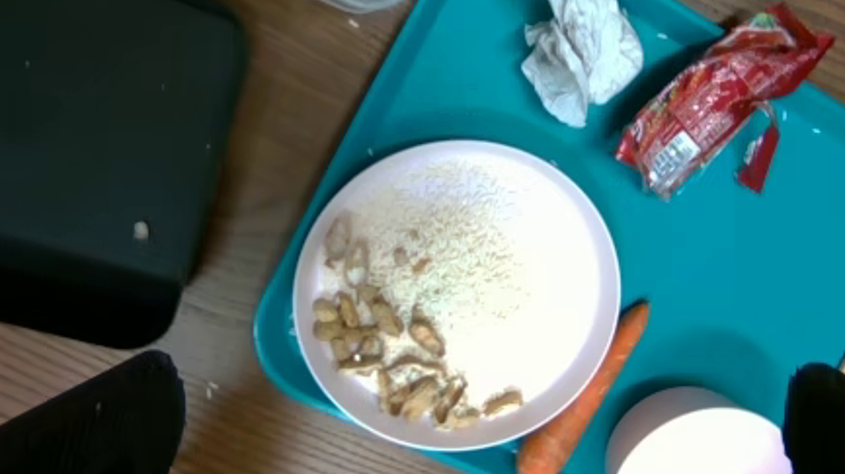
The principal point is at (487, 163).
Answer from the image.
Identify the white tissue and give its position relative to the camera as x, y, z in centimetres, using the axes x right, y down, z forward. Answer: (5.2, -5.3, 32.7)
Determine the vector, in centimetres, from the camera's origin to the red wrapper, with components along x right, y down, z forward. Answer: (15.0, -5.4, 35.3)
